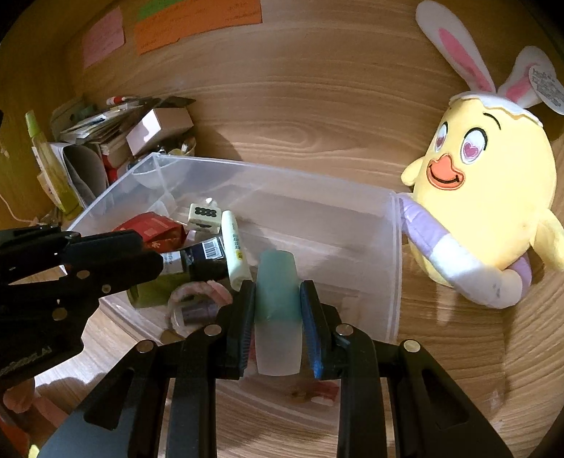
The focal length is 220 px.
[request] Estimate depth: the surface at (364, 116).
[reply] 221 millimetres
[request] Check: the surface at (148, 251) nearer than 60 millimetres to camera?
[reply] nope
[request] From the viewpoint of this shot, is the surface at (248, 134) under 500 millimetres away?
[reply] yep
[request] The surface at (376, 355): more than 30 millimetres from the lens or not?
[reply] yep
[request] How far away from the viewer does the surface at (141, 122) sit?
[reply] 226 millimetres
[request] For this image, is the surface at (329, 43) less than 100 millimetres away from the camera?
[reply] nope
